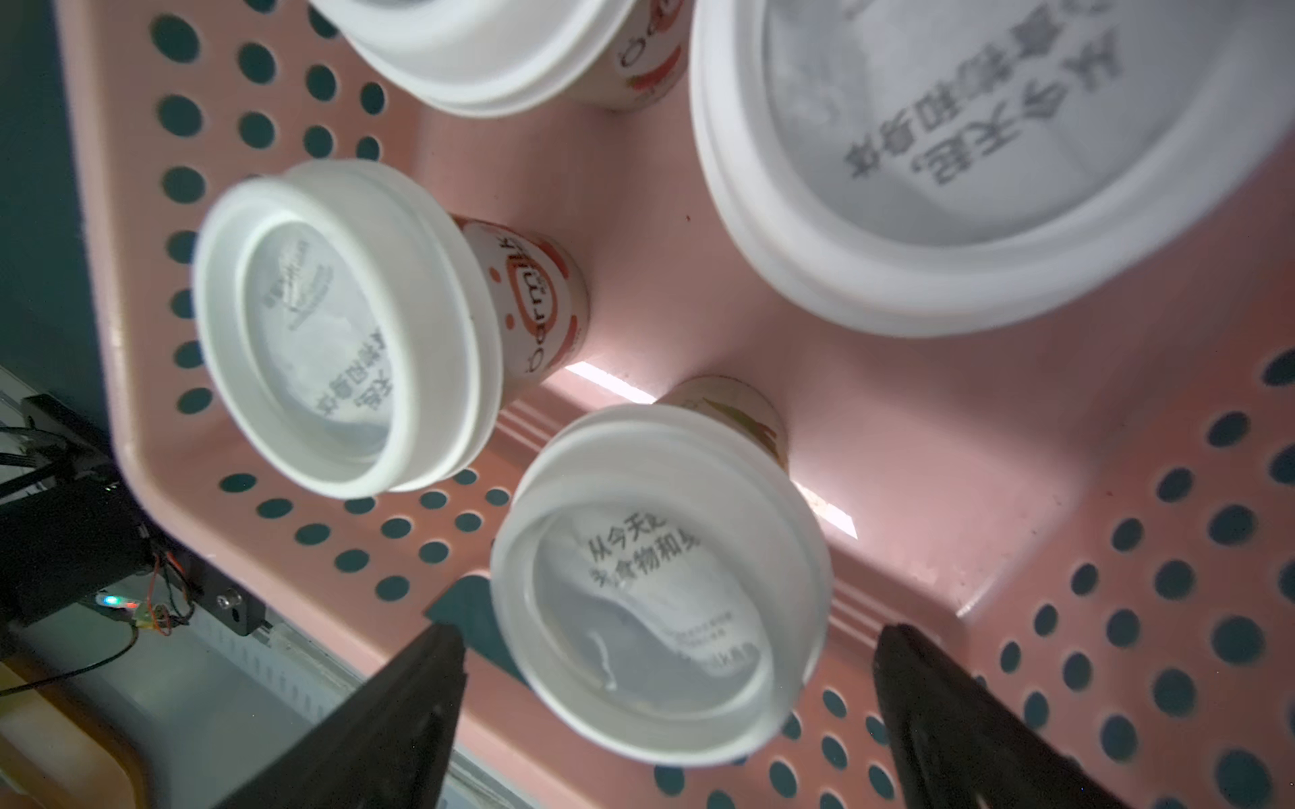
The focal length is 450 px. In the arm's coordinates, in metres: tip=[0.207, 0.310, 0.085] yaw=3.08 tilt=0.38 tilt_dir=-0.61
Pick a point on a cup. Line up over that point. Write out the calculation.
Cup: at (630, 560)
Going straight down, the gripper lands at: (660, 655)
Error right in the picture: about -0.004 m
Error up in the picture: about 0.024 m
Picture right, in the arm's axes = (cos(yaw), sin(yaw)) = (cos(3.08), sin(3.08)) = (-0.998, 0.062)
Picture up, in the arm's axes = (-sin(yaw), cos(yaw)) = (-0.062, -0.998)
Move = error right * picture right + error up * picture up = -0.004 * (-0.998, 0.062) + 0.024 * (-0.062, -0.998) = (0.003, -0.024) m
New position = tip + move = (0.207, 0.310) + (0.003, -0.024) = (0.210, 0.286) m
Length of the move = sqrt(0.003^2 + (-0.024)^2) = 0.024 m
Lined up already (within 0.02 m)? 0.024 >= 0.02, so no
